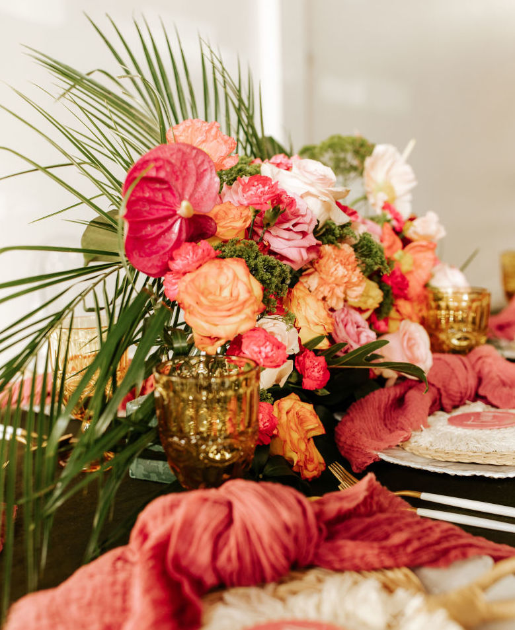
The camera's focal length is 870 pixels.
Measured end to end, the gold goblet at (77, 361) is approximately 14.8 centimetres.
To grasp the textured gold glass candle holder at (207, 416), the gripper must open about 7.6 centimetres.
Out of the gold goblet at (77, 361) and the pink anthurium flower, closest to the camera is the pink anthurium flower.
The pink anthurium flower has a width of 10.7 centimetres.
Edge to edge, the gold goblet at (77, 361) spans 7.1 centimetres.
